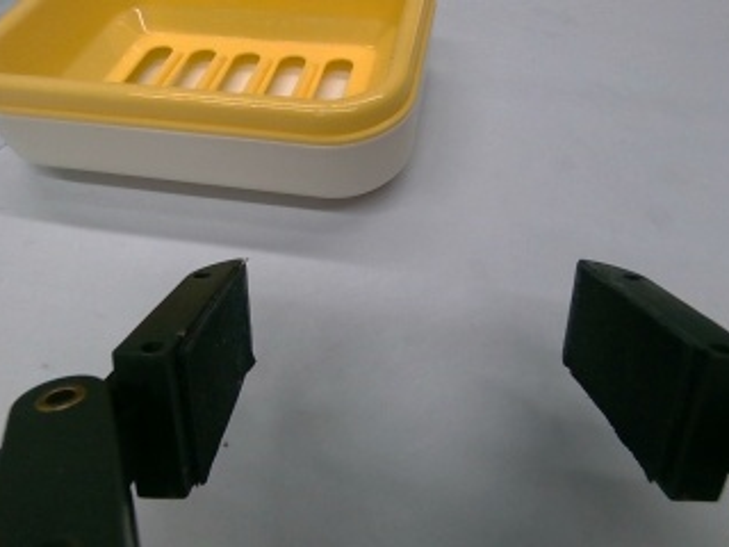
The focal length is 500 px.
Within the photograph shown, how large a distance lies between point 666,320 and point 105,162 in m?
0.146

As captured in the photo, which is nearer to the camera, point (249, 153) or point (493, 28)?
point (249, 153)

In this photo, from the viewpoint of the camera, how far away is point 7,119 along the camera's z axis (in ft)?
0.449

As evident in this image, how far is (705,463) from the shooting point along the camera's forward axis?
0.068 metres

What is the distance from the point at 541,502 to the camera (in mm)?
101

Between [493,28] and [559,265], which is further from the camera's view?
[493,28]

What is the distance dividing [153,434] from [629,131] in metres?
0.170

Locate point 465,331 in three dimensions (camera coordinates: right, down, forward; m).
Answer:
(0.026, 0.015, 0.125)

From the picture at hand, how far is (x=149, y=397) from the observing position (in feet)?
0.212

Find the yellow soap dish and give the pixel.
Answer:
(201, 87)

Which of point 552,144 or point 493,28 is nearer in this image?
point 552,144

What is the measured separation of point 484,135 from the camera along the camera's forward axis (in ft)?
0.548

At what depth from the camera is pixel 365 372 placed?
0.119 metres

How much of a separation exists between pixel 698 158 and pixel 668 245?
0.136ft

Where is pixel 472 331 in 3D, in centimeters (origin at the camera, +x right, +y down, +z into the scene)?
(2.7, 1.5, 12.5)

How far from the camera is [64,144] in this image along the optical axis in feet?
0.463

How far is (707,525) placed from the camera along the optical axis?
95mm

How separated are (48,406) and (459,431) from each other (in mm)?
80
